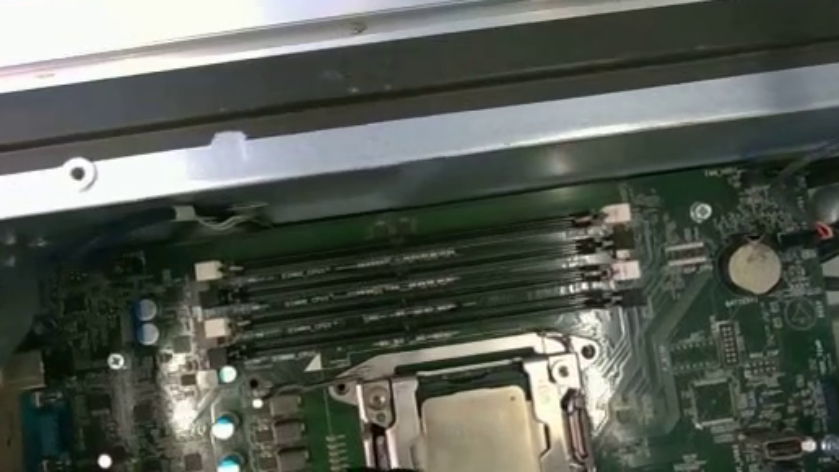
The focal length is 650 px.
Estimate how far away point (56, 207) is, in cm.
9.6
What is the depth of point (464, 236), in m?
0.244
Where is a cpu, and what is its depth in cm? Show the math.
Pixel: (480, 451)
Edges: (426, 458), (542, 441)
Size in the image = √((542 - 426)² + (458 - 441)²) = 117 px
Physical size ≈ 4.3 cm
Depth = focal length × physical size / size in the image = 650 × 4.3 / 117 = 23.9 cm
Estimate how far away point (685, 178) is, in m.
0.248
